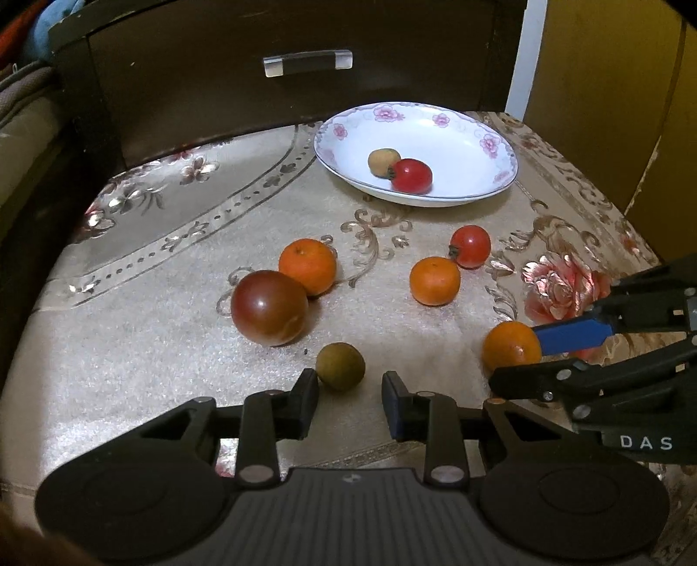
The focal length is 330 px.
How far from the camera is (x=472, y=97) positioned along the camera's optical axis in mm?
335

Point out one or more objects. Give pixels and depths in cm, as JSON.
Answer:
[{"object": "tan fruit", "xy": [384, 162], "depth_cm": 24.5}, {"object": "white flowered plate", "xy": [436, 131], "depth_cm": 30.0}, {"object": "small orange", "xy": [512, 348], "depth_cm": 15.0}, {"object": "red cherry tomato", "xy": [471, 246], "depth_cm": 19.8}, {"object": "dark red tomato", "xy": [269, 307], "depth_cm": 15.4}, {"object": "small olive-green round fruit", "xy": [340, 366], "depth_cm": 15.0}]

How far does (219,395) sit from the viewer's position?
15.9 centimetres

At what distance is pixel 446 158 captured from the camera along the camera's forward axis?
28.1cm

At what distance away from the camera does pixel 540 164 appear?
0.972ft

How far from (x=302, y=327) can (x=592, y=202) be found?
1.042 feet

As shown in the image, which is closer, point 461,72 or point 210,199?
point 210,199

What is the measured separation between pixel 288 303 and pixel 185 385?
0.076 metres

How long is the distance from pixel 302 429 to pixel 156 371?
0.378 ft

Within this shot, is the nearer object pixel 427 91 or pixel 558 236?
pixel 558 236

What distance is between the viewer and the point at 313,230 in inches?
9.20

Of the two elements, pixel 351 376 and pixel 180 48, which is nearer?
pixel 351 376

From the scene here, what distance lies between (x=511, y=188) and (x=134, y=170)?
1.302 feet

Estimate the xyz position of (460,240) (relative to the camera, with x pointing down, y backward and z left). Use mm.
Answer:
(-40, -201, -71)

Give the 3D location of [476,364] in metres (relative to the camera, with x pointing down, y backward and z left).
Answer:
(0.035, -0.172, -0.071)

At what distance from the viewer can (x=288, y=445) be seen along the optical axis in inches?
5.75

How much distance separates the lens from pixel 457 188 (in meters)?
0.254

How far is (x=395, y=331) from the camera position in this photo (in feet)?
0.609
